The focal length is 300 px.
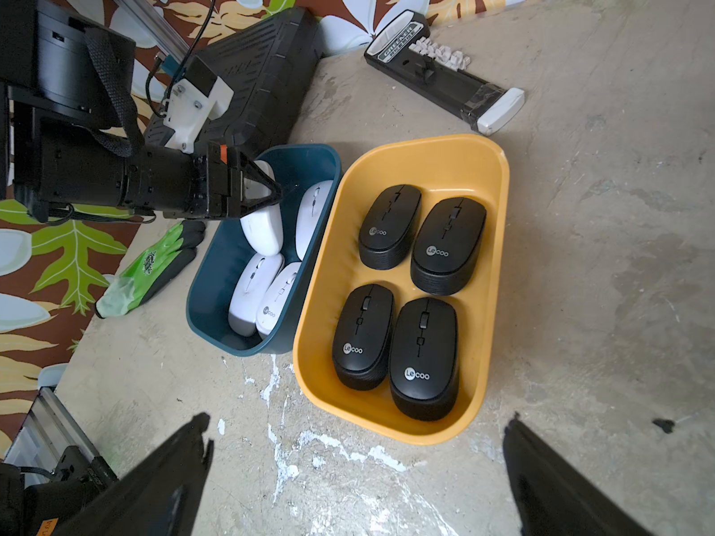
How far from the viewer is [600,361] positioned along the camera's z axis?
230 millimetres

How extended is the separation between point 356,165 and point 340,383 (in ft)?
0.683

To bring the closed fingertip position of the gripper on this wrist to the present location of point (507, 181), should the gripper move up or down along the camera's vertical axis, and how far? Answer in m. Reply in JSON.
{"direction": "up", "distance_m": 0.114}

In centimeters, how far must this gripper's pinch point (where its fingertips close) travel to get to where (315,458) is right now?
24.1

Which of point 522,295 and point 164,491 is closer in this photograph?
point 164,491

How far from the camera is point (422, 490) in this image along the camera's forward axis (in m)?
0.250

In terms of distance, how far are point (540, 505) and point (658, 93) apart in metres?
0.365

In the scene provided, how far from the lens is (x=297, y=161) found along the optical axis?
1.301ft

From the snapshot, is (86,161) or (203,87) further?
(203,87)

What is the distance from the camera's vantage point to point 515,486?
0.090 metres

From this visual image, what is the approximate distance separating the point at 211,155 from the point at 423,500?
0.335 m

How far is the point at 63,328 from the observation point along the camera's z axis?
59.6 cm

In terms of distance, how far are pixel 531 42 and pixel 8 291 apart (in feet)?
2.947

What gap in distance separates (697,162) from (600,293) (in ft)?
0.415

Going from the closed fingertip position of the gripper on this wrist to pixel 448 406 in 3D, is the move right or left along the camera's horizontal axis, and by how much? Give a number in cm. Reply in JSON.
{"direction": "right", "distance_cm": 7.5}

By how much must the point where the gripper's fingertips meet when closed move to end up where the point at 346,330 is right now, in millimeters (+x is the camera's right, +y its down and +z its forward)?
(-8, 6, 198)

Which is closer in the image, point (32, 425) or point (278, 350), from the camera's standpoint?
point (278, 350)

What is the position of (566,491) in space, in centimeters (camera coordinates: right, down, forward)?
(4.7, 4.7, 6.9)

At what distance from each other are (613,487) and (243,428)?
33.5 centimetres

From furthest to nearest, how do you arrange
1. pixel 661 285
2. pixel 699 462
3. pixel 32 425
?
pixel 32 425 → pixel 661 285 → pixel 699 462

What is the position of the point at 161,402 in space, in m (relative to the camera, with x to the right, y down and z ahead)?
(-0.280, 0.179, 0.421)

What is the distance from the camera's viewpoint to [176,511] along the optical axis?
0.267 feet

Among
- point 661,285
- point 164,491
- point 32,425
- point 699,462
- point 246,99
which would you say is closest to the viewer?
point 164,491

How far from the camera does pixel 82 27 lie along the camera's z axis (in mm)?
187

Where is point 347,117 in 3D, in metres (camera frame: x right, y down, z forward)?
(-0.016, -0.215, 0.462)

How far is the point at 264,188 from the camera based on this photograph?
1.111 ft

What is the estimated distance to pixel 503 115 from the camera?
32.8 centimetres
